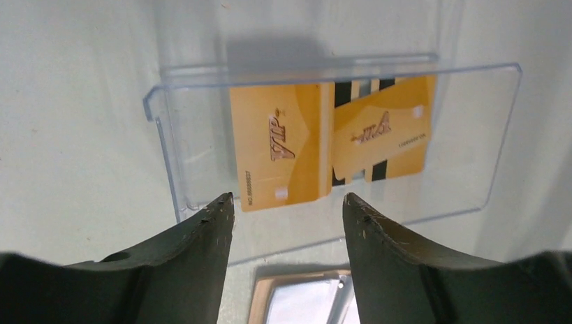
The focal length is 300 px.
What's the spatial distance between the spot at pixel (499, 193) and the spot at pixel (224, 54)?
1: 14.6 cm
2: 57.9 cm
3: 29.1 cm
3: 29.1 cm
Where along the depth axis is the spot at pixel (500, 100), counting from the camera?
1: 52.4 cm
2: 25.1 cm
2: 25.1 cm
As seen in the photo, which lies farther from the camera: the spot at pixel (12, 56) or the spot at pixel (499, 193)?
1: the spot at pixel (499, 193)
2: the spot at pixel (12, 56)
1: the spot at pixel (499, 193)
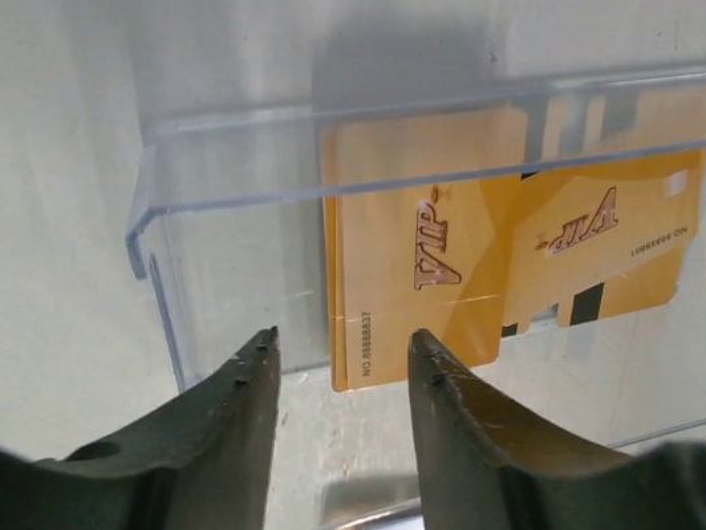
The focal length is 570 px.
What's the spatial distance between the spot at pixel (400, 284) and the spot at pixel (421, 51)?
1: 3.0 cm
2: 6.7 cm
3: 4.5 cm
4: 10.0 cm
2: 6.7 cm
Where along the depth axis is the spot at pixel (527, 261), counting from the camera?
1: 40.8 cm
2: 85.2 cm
3: 19.5 cm
4: 9.4 cm
3: 19.5 cm
